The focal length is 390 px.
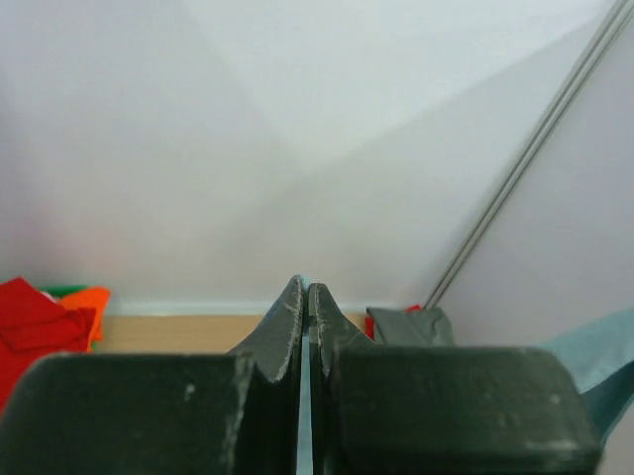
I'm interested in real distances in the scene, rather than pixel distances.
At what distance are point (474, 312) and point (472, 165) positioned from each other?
0.424m

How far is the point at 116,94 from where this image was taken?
628 mm

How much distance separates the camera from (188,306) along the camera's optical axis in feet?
3.067

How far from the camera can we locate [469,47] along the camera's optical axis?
0.780 metres

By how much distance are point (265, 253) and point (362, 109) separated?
393 millimetres

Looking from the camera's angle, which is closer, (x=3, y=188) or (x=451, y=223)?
(x=3, y=188)

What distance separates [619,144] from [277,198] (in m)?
0.732

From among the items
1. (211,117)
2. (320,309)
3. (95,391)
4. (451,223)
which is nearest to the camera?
(95,391)

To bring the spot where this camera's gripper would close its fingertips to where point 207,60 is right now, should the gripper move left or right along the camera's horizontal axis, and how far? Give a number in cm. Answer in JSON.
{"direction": "left", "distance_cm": 18.0}

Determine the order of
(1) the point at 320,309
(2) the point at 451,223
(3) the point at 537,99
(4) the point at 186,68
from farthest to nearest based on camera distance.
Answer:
(2) the point at 451,223 → (3) the point at 537,99 → (4) the point at 186,68 → (1) the point at 320,309

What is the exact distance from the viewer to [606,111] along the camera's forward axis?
2.755 ft

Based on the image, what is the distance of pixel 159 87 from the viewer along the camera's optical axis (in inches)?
25.33

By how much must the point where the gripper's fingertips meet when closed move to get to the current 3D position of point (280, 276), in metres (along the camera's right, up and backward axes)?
(-0.091, -0.075, -0.840)

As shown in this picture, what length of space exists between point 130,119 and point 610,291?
0.992 metres

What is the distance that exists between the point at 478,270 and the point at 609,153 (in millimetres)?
430

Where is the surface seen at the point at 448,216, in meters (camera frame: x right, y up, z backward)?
(0.355, 0.064, -1.058)

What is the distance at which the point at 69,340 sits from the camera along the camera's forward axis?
0.656 m

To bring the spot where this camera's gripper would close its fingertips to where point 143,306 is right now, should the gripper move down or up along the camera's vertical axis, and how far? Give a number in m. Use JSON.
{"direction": "down", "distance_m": 0.135}

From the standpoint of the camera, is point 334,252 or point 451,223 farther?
point 451,223

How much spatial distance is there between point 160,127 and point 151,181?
4.33 inches

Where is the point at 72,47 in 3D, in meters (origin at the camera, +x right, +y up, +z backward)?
(-0.365, 0.286, -0.573)

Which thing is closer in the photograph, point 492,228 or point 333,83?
point 333,83

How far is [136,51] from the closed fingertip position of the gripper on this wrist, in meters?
0.617

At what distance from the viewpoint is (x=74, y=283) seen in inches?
31.83

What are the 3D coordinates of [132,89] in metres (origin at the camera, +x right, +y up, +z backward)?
(-0.304, 0.246, -0.631)

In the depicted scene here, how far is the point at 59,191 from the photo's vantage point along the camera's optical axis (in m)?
0.689

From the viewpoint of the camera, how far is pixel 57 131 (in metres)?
0.632
